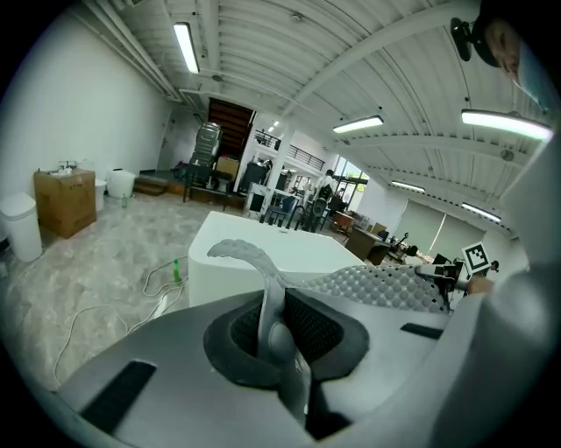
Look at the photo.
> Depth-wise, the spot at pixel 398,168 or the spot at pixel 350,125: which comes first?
The spot at pixel 350,125, it seems.
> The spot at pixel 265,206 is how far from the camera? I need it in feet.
Somewhere near 10.4 ft.
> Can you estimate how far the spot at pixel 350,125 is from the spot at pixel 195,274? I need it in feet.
Just about 10.1 ft.
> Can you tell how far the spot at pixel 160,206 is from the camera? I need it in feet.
6.4 ft, roughly.
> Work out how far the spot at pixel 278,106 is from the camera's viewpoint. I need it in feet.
It's about 8.9 ft away.
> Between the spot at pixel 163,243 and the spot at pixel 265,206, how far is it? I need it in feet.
The distance is about 7.5 ft.
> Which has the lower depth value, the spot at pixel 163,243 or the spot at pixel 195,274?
The spot at pixel 195,274 is closer to the camera.
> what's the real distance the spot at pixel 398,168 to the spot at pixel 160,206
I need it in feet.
Close to 20.4 ft.
